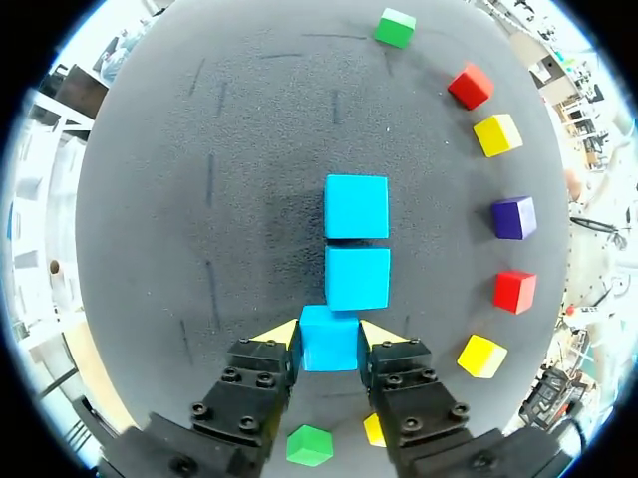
the small light-blue plastic-looking cube near (357,214) range from camera - 96 mm.
depth to the blue cube near (357,271) - 98 mm.
true width of the blue cube near (357,271) - 31 mm.
the small light-blue plastic-looking cube near (357,214)_width - 30 mm.
